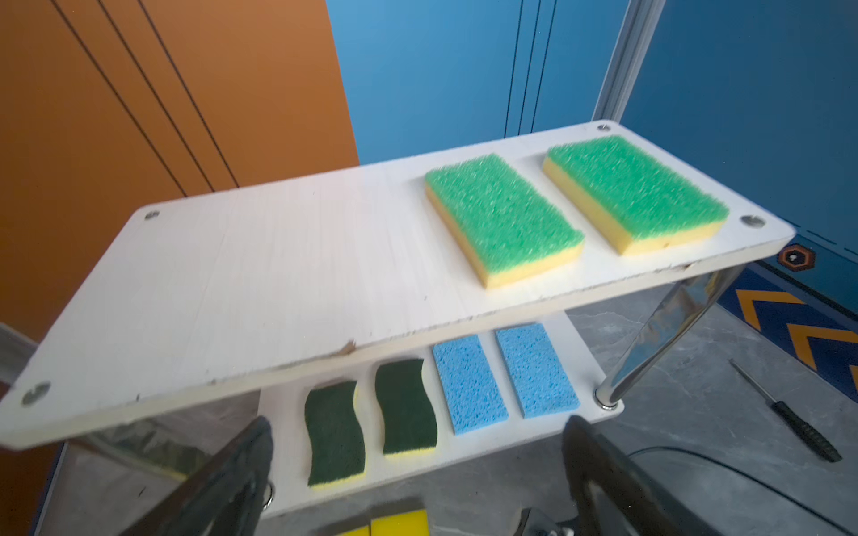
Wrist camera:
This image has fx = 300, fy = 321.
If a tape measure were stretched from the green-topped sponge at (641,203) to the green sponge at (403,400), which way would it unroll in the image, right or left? Left.
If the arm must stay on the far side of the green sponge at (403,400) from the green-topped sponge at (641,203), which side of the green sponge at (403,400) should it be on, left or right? Left.
